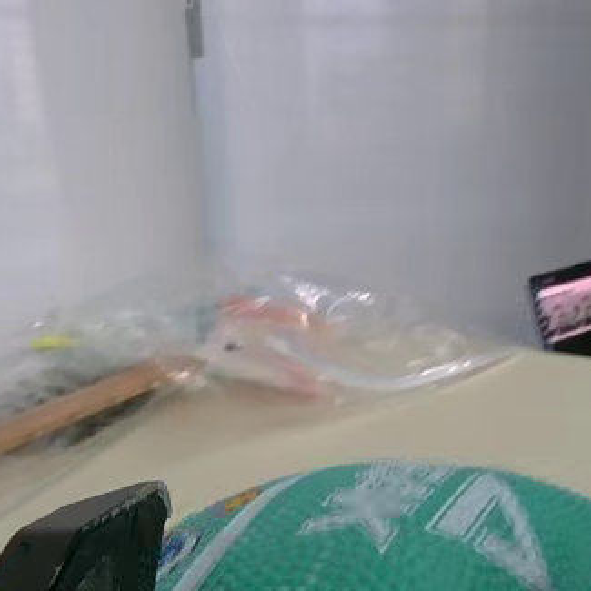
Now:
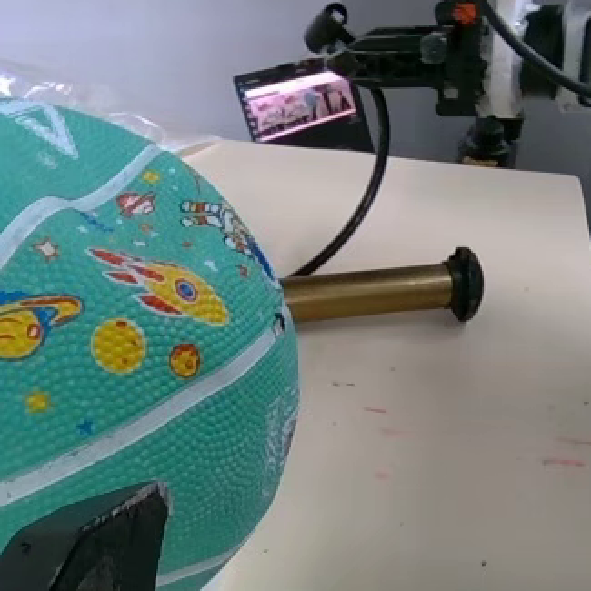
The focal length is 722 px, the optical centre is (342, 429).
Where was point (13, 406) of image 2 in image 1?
out of view
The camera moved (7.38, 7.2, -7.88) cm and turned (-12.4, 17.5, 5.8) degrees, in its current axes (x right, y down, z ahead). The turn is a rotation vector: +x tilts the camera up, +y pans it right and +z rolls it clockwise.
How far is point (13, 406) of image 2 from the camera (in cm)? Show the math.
Match in image 1: out of view, so can't triangulate
Estimated depth ≈ 14.9 cm
